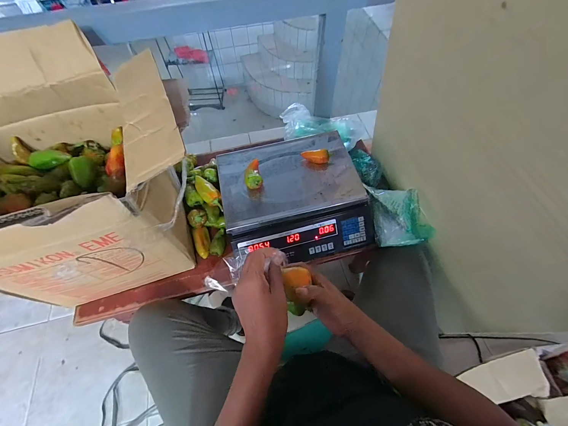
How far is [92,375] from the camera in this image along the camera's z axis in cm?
87.8

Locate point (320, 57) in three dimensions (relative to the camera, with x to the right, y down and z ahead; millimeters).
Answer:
(96, -411, 642)

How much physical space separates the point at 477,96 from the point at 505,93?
0.150ft

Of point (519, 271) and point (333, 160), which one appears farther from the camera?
point (333, 160)

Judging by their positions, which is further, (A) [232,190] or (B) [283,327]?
(A) [232,190]

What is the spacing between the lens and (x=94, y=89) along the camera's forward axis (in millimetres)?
487

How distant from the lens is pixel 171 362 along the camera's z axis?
17.84 inches

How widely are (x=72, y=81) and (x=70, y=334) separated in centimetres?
92.9

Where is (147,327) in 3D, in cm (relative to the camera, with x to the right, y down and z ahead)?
(-27.0, 22.7, 48.3)

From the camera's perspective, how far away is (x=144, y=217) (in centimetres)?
40.8

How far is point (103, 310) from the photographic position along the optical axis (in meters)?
0.566

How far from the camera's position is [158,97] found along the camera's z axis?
0.399 m

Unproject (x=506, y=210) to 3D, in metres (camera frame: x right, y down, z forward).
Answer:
(0.300, -0.004, 0.328)

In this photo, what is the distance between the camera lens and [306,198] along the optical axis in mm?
574

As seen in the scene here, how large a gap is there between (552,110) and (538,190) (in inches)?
3.43

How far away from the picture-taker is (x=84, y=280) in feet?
1.575

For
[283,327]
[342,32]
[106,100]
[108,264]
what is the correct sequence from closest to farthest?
[283,327] → [108,264] → [106,100] → [342,32]

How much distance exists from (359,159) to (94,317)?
0.777 metres

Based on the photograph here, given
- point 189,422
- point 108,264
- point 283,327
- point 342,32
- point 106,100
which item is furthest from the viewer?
point 342,32

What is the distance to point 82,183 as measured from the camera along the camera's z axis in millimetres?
497

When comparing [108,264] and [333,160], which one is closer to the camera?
[108,264]

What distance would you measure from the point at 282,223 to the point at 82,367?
955mm

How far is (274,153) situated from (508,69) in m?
0.456
